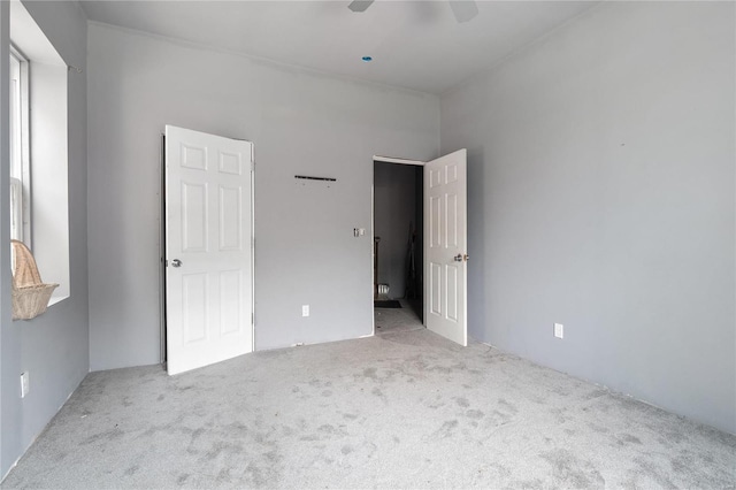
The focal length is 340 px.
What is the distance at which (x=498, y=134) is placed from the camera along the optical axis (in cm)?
331

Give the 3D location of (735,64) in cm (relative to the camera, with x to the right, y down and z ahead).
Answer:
(197, -97, 185)

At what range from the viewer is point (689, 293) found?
2.05 meters

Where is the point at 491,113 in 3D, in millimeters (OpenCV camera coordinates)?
(1210, -1289, 3377)

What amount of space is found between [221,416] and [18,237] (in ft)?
5.35

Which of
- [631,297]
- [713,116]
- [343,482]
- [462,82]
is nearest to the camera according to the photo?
[343,482]

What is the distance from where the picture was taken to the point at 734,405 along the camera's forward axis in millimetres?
1886

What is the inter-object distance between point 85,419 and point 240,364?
3.50ft

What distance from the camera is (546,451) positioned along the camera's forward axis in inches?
68.6

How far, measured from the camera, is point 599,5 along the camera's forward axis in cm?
243

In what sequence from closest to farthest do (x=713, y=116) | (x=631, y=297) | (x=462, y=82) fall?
(x=713, y=116) → (x=631, y=297) → (x=462, y=82)

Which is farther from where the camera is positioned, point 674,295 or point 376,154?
point 376,154

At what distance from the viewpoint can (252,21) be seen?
2.63 m

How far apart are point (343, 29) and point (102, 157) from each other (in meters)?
2.13

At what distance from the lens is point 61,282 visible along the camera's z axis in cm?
226

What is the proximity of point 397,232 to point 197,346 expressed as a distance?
384 centimetres

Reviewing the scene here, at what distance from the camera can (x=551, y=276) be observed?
112 inches

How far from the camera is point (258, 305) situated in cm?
326

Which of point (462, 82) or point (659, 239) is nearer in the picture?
point (659, 239)

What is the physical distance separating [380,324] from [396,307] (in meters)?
0.97

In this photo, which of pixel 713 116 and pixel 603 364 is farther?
pixel 603 364

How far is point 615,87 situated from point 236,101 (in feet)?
9.92

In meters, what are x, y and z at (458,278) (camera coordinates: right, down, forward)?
(0.91, 0.34, 3.46)
